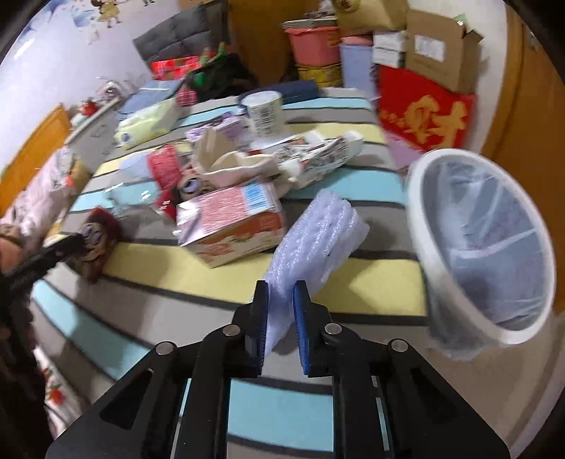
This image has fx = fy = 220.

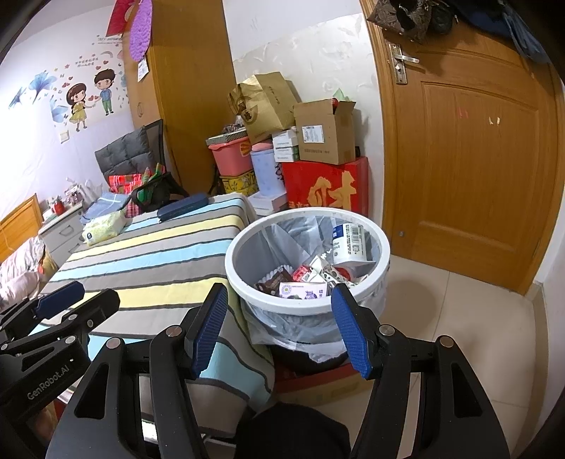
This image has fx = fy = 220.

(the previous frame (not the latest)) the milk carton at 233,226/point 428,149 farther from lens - Point 428,149.
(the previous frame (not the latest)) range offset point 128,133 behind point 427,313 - 20.2 cm.
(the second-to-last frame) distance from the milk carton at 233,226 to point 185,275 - 7.1 cm.
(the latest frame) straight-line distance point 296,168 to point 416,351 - 98.3 cm.
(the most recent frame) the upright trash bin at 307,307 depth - 21.0 cm.
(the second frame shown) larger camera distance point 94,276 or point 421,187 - Point 421,187.
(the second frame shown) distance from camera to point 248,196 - 123.5 cm.
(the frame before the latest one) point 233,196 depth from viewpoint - 14.6 cm.
